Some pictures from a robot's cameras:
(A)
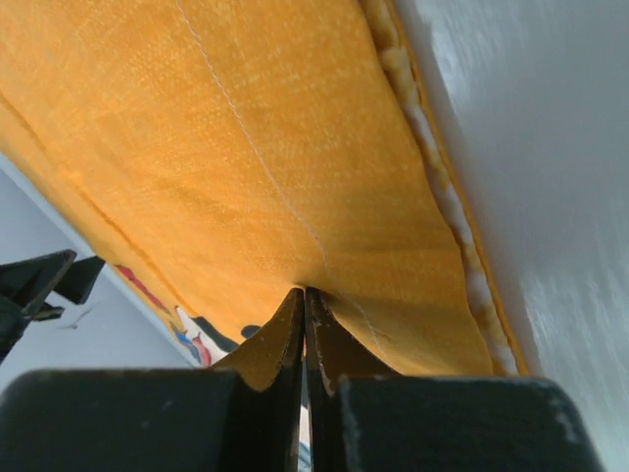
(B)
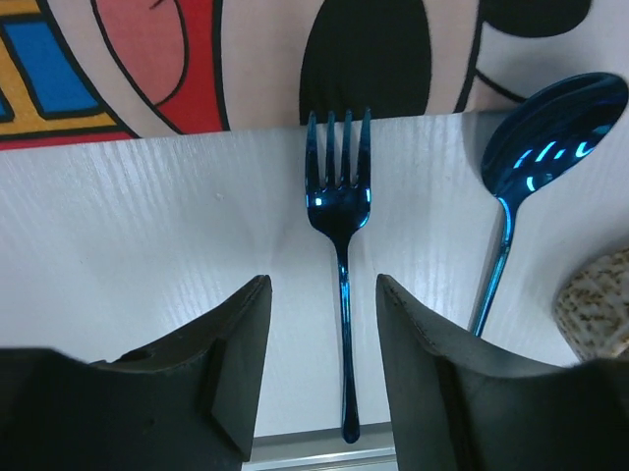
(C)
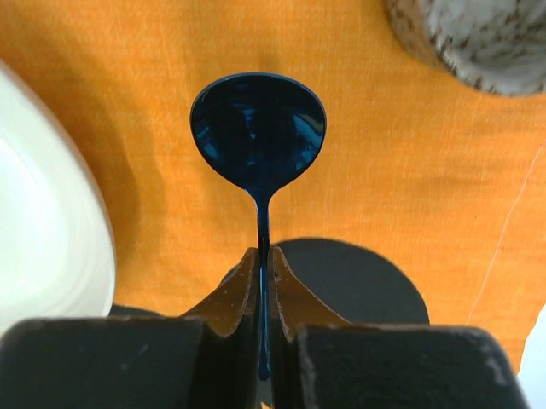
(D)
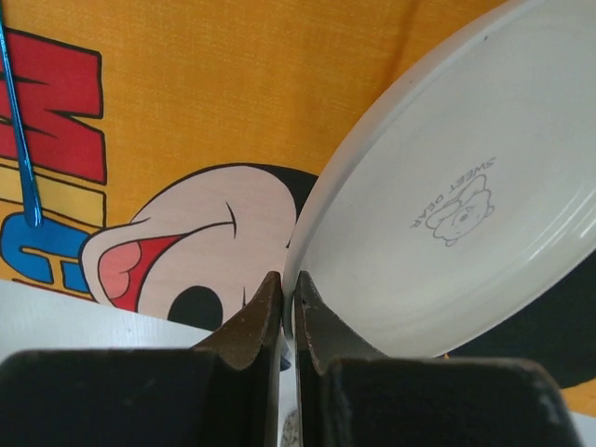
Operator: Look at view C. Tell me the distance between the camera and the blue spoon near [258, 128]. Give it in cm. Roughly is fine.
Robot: 11
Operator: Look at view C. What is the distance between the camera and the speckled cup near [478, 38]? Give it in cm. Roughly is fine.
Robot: 12
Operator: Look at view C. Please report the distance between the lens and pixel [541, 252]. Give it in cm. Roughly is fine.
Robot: 18
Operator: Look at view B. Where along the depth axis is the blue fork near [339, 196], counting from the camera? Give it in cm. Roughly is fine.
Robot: 14
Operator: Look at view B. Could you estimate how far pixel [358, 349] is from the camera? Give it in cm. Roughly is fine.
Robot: 19
